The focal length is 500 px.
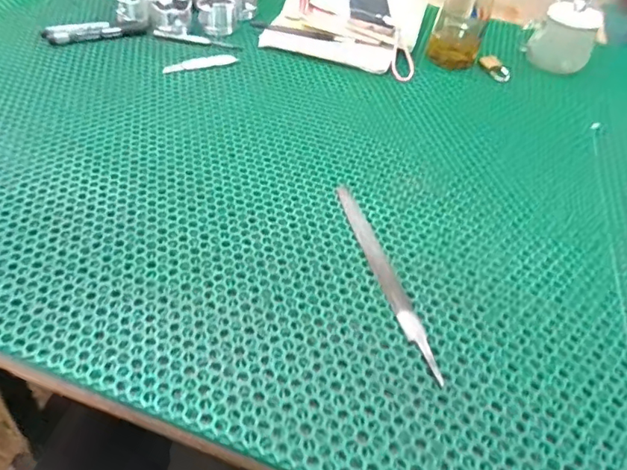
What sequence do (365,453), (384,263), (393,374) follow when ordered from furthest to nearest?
(384,263), (393,374), (365,453)

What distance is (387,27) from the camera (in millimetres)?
798

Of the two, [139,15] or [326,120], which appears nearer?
[326,120]

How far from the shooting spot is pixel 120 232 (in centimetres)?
48.3

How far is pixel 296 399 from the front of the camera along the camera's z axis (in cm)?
39.3

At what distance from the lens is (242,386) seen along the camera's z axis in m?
0.395

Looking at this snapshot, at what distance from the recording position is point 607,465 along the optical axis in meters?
0.391

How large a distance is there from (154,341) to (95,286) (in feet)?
0.271

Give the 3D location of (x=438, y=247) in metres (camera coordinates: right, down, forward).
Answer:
(0.128, 0.013, 0.528)

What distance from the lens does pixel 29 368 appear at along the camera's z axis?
388 mm

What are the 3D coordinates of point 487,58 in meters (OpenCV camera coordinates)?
(0.276, -0.283, 0.817)

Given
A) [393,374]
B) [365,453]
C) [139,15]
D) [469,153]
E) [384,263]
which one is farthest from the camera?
[139,15]

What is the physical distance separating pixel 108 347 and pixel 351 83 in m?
0.514

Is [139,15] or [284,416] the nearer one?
[284,416]

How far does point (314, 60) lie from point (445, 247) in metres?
0.398

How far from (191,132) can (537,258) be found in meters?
0.419

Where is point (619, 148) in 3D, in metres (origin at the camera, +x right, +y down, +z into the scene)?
(0.409, -0.117, 0.700)

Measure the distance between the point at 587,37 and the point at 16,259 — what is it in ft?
2.743

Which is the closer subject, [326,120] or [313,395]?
[313,395]

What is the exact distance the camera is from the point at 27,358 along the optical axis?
15.05 inches

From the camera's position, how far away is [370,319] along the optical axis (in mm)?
453

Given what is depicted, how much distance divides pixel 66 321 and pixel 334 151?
0.363m

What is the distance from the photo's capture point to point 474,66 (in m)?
0.809
